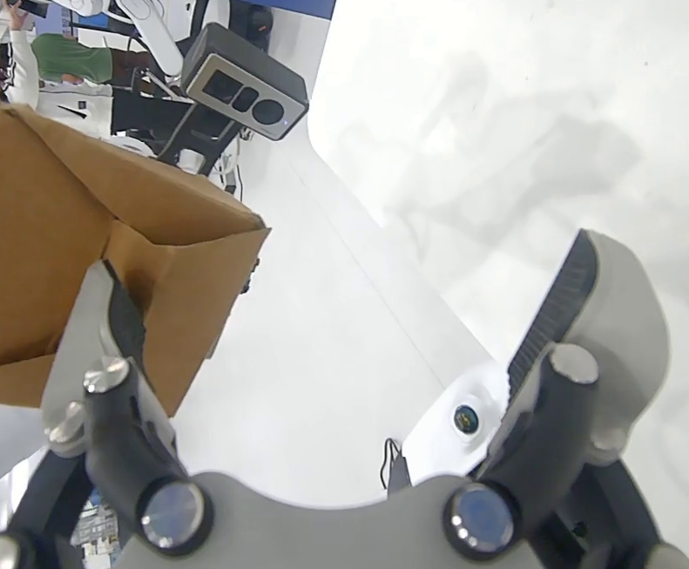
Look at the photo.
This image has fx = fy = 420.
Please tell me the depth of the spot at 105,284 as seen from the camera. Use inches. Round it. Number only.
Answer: 4
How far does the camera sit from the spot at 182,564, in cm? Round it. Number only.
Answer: 6
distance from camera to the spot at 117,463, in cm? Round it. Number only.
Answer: 7
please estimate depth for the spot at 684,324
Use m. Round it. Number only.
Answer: 0.24
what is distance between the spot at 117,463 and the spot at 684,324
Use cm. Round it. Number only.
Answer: 28
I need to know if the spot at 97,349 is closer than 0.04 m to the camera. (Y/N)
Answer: N.
